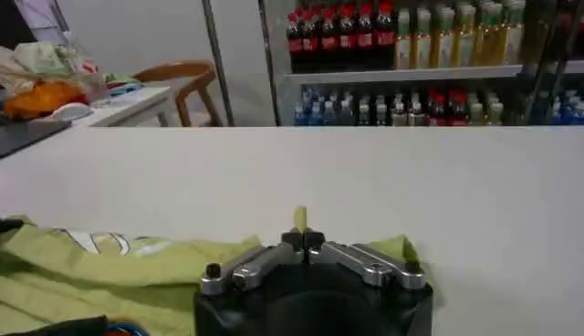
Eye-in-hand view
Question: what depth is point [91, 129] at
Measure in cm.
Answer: 79.4

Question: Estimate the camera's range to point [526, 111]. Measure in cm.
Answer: 105.1

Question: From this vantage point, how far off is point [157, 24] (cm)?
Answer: 200.1

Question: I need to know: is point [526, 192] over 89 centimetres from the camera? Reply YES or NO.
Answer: NO.

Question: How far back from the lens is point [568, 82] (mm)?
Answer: 1204

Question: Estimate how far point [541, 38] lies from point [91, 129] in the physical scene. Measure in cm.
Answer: 136.7

